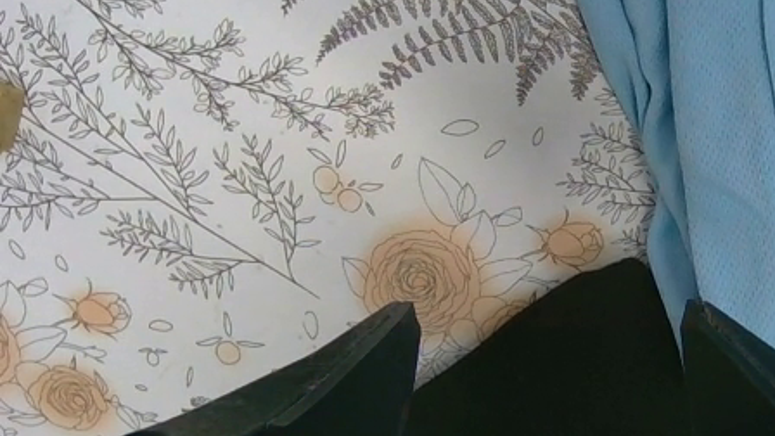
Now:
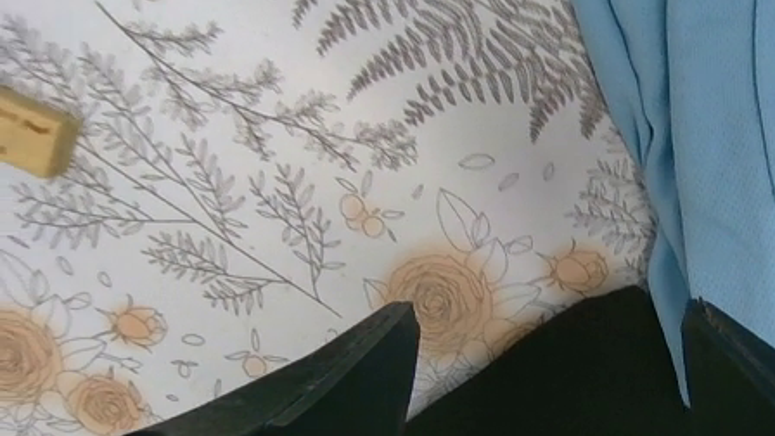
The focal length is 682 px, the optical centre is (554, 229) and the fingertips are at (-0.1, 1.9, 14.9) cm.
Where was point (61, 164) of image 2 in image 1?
[5, 139]
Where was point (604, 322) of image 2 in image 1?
[601, 299]
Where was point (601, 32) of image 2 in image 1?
out of view
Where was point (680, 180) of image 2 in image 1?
[682, 143]
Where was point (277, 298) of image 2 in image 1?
[249, 279]
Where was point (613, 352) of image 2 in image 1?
[611, 329]
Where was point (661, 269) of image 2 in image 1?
[662, 239]
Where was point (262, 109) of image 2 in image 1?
[223, 75]
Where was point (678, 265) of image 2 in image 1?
[681, 235]
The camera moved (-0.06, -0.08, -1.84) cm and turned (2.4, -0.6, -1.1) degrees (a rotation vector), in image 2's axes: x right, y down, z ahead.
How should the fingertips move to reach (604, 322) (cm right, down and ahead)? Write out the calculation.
Match in image 1: (601, 299)
Lens distortion: small
Corrected for the turn = (601, 299) rotated by (-2.4, 0.6, 1.1) degrees = (607, 329)
Parallax in y = 329 - 322 = 7 px, too small to triangulate
Estimated depth ≈ 24.6 cm
Right of the camera = (x - centre x) × depth / focal length = (604 - 554) × 24.6 / 682 = 1.8 cm
Down from the camera = (y - centre y) × depth / focal length = (322 - 229) × 24.6 / 682 = 3.4 cm
Offset = (right, down, depth) - fingertips = (1.8, 3.4, 24.6) - (-0.1, 1.9, 14.9) = (1.9, 1.5, 9.7) cm
Is that point where the fingertips would close? no
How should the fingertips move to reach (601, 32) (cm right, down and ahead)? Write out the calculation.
Match in image 1: out of view, so can't triangulate
Estimated depth ≈ 22.8 cm
Right of the camera = (x - centre x) × depth / focal length = (601 - 554) × 22.8 / 682 = 1.6 cm
Down from the camera = (y - centre y) × depth / focal length = (32 - 229) × 22.8 / 682 = -6.6 cm
Offset = (right, down, depth) - fingertips = (1.6, -6.6, 22.8) - (-0.1, 1.9, 14.9) = (1.7, -8.5, 7.9) cm
Is that point where the fingertips would close? no
